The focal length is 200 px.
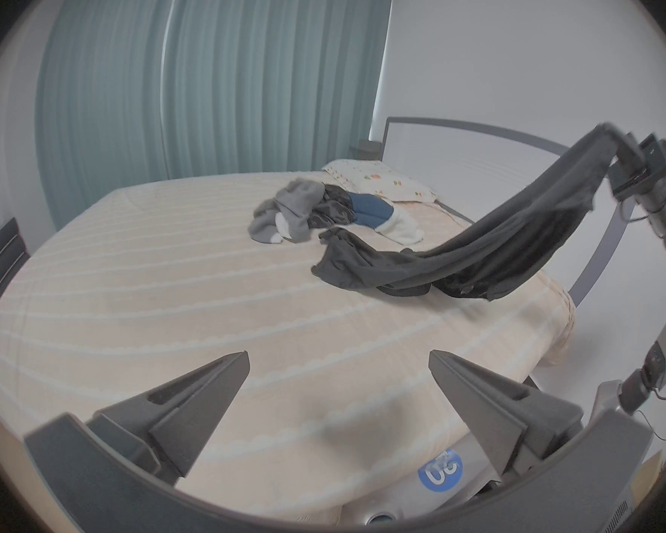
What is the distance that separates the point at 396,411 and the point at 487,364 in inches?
7.39

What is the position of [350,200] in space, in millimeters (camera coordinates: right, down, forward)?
(57, -211, 599)

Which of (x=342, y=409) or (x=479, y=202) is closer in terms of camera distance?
(x=342, y=409)

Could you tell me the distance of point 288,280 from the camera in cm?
38.3

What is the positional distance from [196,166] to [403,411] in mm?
1828

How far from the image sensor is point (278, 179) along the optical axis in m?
1.026

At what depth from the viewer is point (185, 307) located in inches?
11.55

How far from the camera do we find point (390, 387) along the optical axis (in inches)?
9.19

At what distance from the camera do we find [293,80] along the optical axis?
3.521ft

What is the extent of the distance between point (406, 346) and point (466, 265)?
0.155 meters

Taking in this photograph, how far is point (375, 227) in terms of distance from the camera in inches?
23.52

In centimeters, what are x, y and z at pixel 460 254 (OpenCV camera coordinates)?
(18.1, -1.6, 24.6)

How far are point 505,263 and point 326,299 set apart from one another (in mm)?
304

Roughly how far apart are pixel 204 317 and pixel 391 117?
1.538 m

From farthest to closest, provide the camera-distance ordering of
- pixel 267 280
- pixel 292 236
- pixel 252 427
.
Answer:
pixel 292 236 > pixel 267 280 > pixel 252 427

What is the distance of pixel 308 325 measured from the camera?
0.306 metres

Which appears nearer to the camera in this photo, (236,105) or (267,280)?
(267,280)

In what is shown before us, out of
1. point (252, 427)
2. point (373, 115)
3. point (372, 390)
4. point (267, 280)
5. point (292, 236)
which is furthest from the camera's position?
point (373, 115)

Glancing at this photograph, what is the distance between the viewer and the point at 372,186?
828 millimetres

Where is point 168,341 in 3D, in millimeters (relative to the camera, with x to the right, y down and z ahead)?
(-256, 118, 238)

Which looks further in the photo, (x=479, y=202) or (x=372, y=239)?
(x=479, y=202)

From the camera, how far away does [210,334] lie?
0.867ft

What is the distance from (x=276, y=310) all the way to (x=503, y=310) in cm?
49.5
